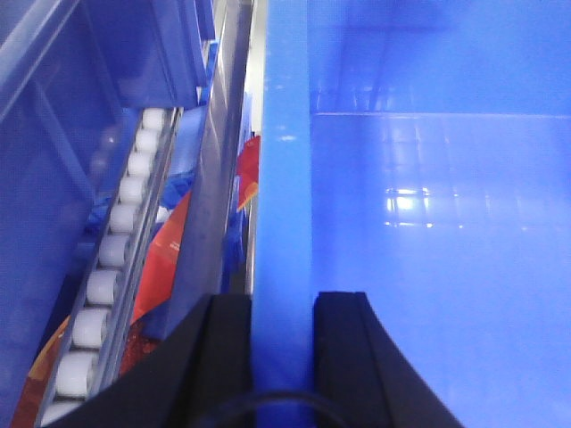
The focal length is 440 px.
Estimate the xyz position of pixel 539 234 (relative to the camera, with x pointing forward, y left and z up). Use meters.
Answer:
(0.294, -0.174, -0.027)

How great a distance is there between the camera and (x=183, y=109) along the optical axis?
510 mm

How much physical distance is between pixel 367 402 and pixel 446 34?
264 mm

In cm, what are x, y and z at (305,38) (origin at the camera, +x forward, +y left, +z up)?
(18.1, -1.2, 6.4)

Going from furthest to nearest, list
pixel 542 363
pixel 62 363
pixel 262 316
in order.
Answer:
pixel 62 363, pixel 542 363, pixel 262 316

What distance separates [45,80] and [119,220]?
0.174 m

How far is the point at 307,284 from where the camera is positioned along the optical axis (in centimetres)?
10.8

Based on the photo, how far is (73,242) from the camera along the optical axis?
0.366m

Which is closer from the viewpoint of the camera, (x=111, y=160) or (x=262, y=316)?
(x=262, y=316)

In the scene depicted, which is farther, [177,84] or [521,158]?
[177,84]

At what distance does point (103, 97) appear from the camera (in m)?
0.412

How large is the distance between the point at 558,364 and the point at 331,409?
9.88 inches

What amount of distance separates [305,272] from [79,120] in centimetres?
31.6

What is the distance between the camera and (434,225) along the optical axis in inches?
11.70

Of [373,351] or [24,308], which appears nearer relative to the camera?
[373,351]

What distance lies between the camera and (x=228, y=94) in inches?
19.68

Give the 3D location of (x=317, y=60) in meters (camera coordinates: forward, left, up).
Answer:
(0.294, -0.027, 0.090)

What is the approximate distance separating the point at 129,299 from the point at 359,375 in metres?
0.340

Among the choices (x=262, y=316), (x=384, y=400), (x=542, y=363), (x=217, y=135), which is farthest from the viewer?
(x=217, y=135)

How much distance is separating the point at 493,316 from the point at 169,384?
0.249 meters

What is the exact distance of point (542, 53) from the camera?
0.934 feet

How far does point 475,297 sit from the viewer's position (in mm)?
272

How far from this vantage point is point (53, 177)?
336 millimetres
